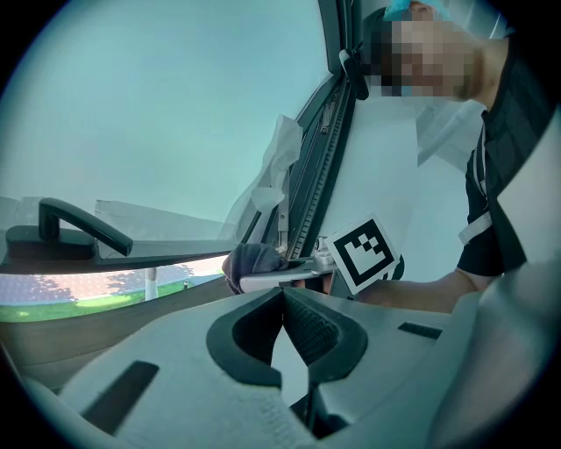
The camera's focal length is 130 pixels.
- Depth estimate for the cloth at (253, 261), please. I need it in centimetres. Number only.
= 17.5
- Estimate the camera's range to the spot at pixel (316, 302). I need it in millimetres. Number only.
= 79
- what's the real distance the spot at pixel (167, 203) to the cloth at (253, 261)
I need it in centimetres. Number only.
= 17.1
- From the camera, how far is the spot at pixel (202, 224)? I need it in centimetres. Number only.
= 26.9
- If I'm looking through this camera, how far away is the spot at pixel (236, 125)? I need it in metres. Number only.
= 0.216
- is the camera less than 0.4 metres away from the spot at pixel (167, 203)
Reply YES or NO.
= YES.
